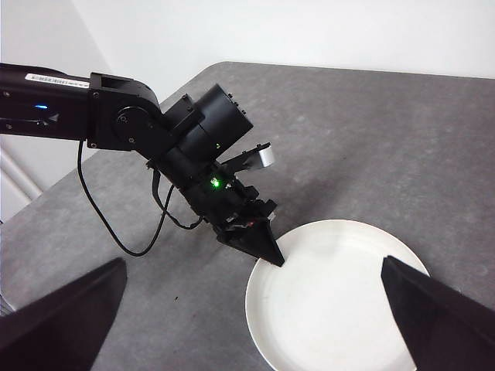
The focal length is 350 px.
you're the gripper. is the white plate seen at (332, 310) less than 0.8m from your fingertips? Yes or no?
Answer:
Yes
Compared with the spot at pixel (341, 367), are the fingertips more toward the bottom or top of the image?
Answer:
Top
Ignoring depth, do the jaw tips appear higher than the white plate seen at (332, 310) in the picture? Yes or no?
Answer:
Yes
